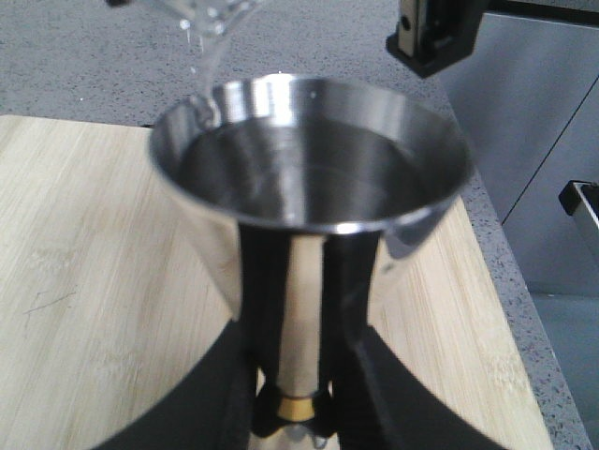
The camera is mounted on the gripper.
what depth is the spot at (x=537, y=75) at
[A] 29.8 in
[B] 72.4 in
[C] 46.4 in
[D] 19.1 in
[A] 29.8 in
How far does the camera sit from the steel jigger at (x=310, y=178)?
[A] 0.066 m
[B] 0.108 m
[B] 0.108 m
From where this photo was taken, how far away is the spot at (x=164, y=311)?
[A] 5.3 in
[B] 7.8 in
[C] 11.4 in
[B] 7.8 in
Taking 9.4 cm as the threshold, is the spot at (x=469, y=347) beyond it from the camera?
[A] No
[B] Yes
[B] Yes
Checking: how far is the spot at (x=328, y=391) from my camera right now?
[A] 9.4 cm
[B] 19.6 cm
[A] 9.4 cm
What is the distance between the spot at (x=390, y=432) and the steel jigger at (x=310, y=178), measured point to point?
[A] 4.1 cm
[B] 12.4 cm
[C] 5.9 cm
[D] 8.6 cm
[C] 5.9 cm
